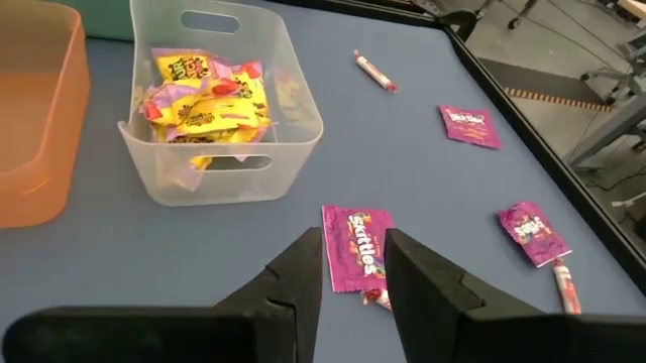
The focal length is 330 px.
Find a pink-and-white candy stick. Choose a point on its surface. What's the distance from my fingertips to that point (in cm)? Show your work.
Where the fingertips would meet: pixel (356, 238), depth ≈ 10.9 cm
Pink-and-white candy stick: pixel (366, 66), depth ≈ 48.0 cm
Ahead = object depth − fingertip depth = 48.0 − 10.9 = 37.1 cm
Right of the fingertips ≈ 5.1 cm
Down from the fingertips ≈ -19.0 cm
Total distance = √(ahead² + right² + down²) = √(37.1² + 5.1² + (-19.0)²) = 42.0 cm
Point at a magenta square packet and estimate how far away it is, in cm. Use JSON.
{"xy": [355, 226], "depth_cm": 30.7}
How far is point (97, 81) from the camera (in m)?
0.33
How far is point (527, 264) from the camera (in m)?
0.34
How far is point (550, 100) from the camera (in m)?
2.75
